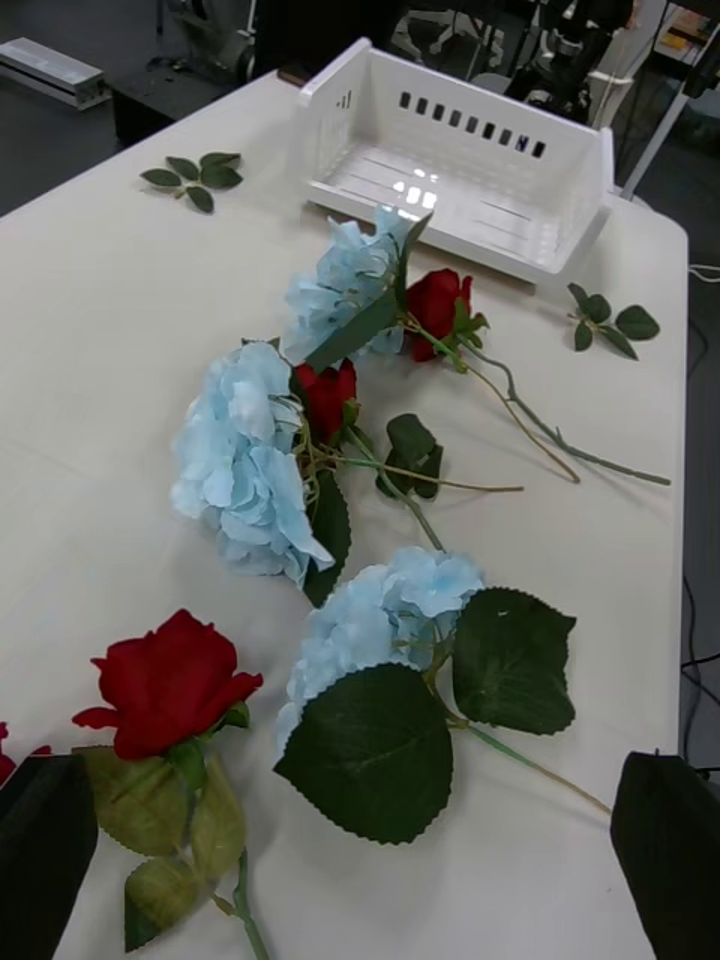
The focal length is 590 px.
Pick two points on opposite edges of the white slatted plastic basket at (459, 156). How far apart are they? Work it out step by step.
Real size ≈ 36.5 cm
Opposite edges: (298, 108), (605, 219)
Size in the image = √((605 − 298)² + (219 − 108)²) = 326 px
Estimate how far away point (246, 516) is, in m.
0.366
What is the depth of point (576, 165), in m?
0.812
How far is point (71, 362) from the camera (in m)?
0.496
